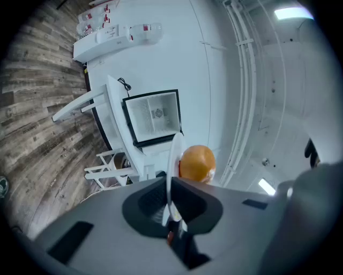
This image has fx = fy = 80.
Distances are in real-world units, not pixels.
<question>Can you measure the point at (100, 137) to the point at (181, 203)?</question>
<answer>156 centimeters</answer>
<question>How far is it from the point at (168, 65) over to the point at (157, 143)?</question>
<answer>116 centimeters</answer>
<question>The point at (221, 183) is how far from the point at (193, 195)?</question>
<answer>336 centimeters</answer>
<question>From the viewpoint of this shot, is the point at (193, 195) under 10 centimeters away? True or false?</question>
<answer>true</answer>
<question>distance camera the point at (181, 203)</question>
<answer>8 centimeters</answer>
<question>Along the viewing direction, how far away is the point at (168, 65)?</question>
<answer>98 centimeters</answer>
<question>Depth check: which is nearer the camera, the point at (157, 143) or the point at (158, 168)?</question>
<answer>the point at (157, 143)</answer>
